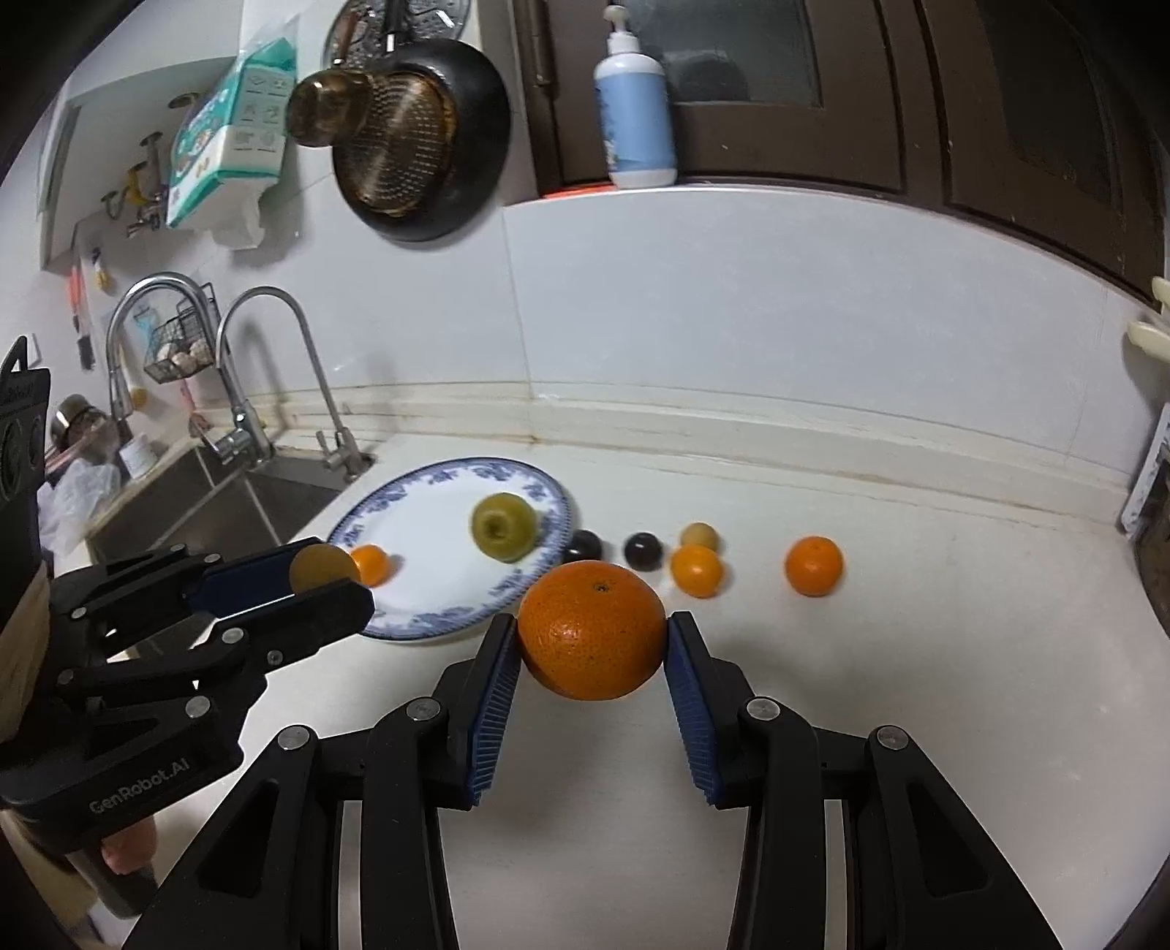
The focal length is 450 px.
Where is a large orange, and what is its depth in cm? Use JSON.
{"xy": [591, 625], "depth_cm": 10.7}
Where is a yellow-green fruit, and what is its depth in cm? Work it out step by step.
Location: (505, 522)
Opposite edges: (484, 499), (524, 554)
Apparent size = sqrt((524 - 484)^2 + (554 - 499)^2) = 68 px
Actual size: about 4.8 cm
Distance from the camera = focal length * actual size / apparent size = 450 * 4.8 / 68 = 31.8 cm
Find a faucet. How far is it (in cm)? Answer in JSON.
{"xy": [343, 453], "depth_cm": 48.0}
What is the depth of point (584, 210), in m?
0.330
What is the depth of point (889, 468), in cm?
35.0
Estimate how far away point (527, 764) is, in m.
0.207
